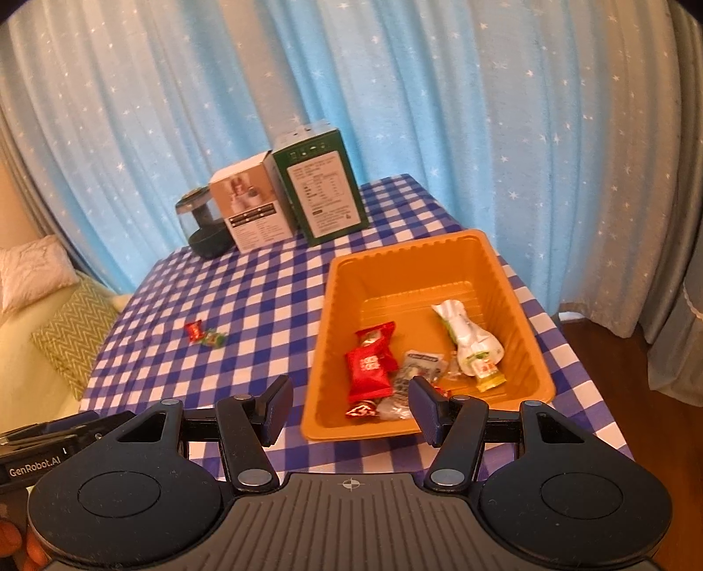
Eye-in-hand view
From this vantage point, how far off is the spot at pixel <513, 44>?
Approximately 53.3cm.
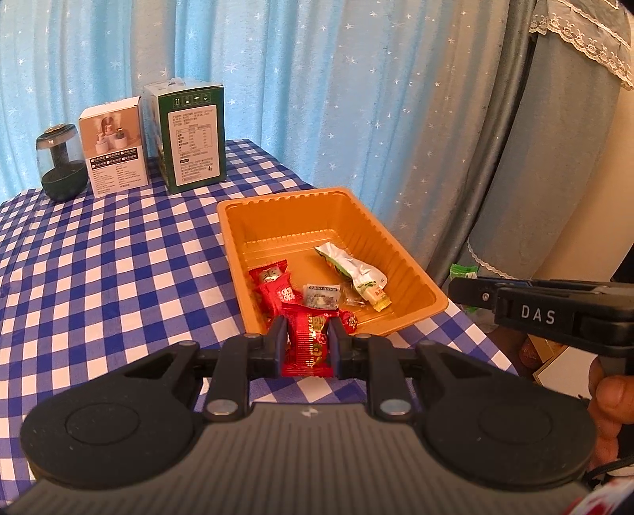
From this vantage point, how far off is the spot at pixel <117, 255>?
Approximately 39.3cm.
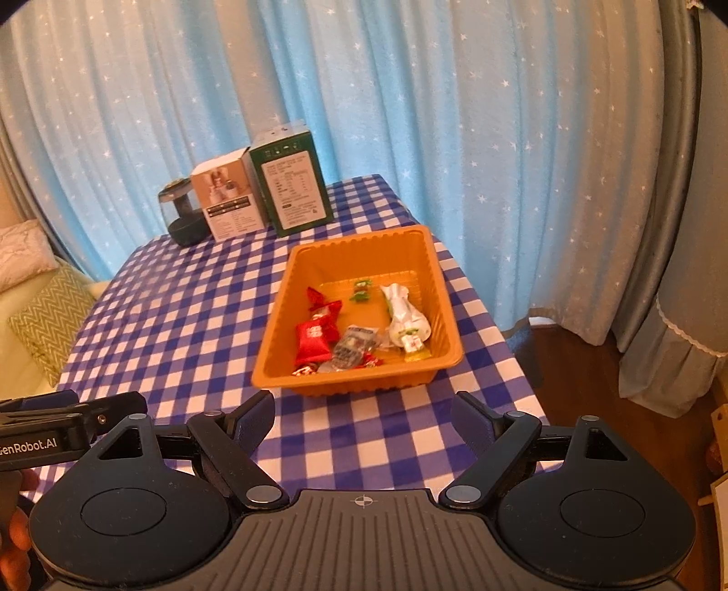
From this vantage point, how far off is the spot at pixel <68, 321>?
Approximately 104.2cm.
